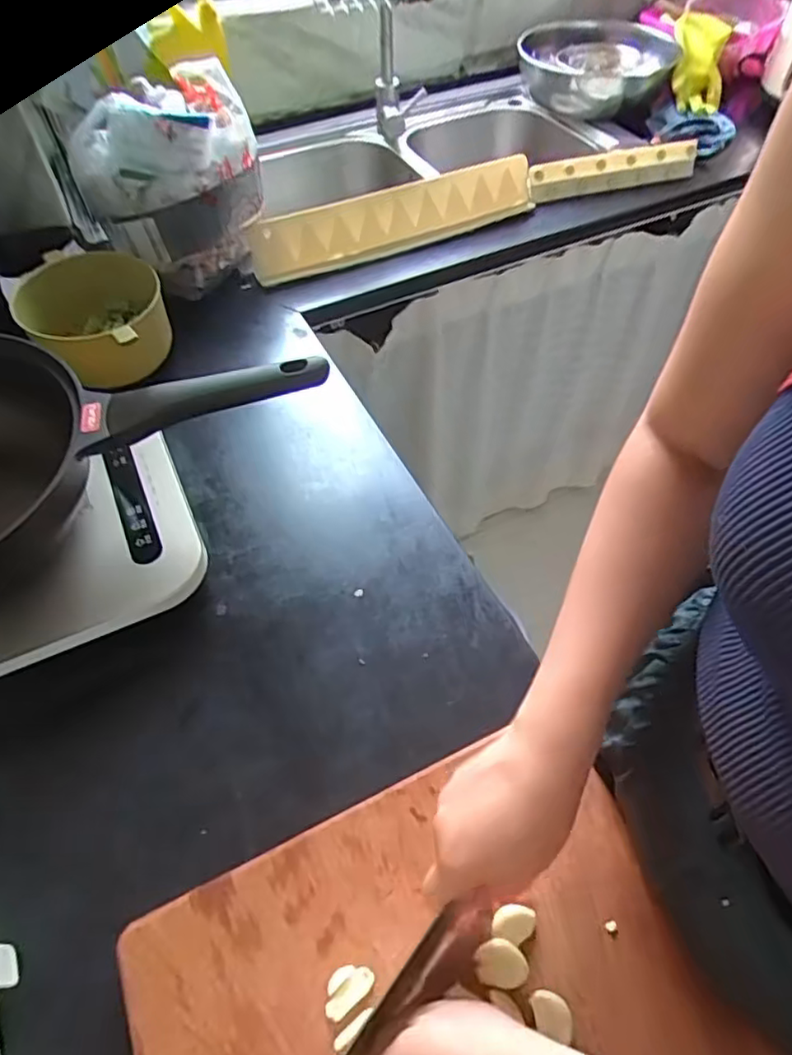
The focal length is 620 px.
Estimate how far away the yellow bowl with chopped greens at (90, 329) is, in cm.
73.0
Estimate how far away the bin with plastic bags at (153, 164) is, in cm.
78.7
